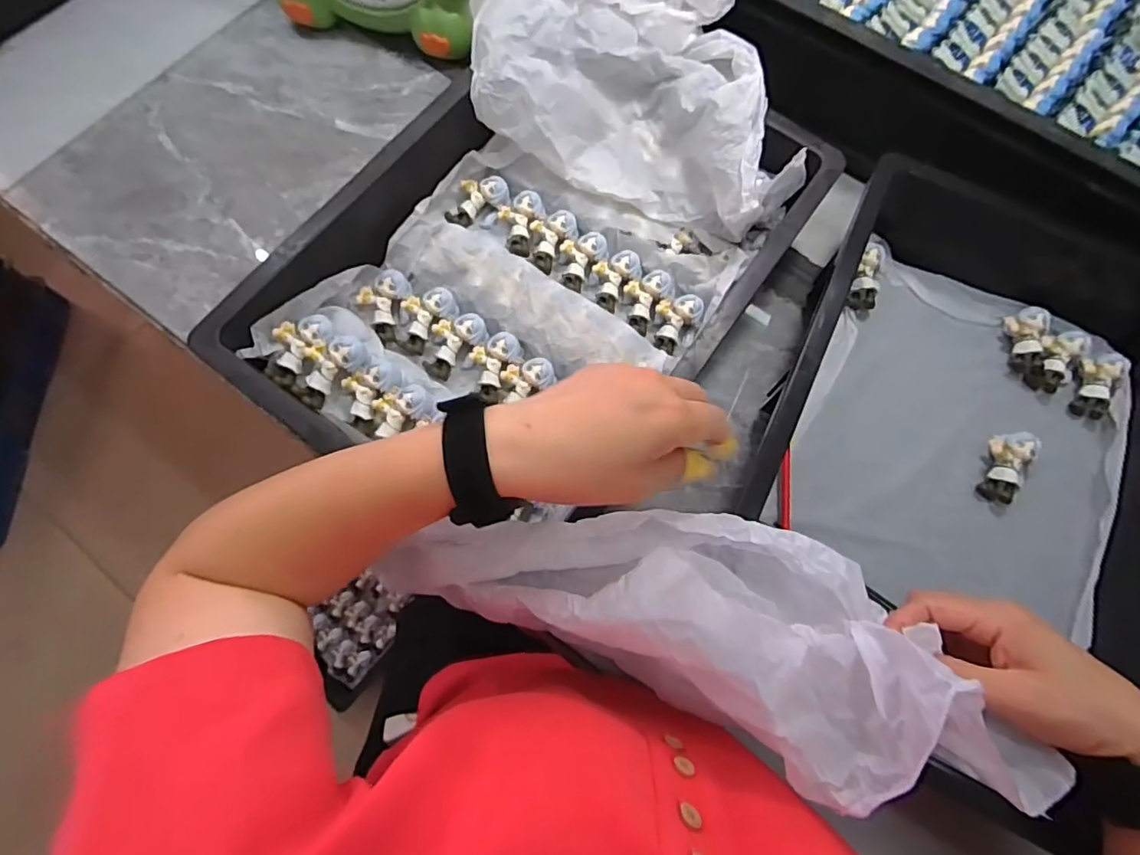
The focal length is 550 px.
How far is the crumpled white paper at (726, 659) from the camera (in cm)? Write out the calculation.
Endpoints: (487, 527), (1048, 810)
True size ≈ 35.9 cm
Apparent size = √((1048 - 487)² + (810 - 527)²) = 628 px
Depth = focal length × true size / apparent size = 550 × 35.9 / 628 = 31.4 cm
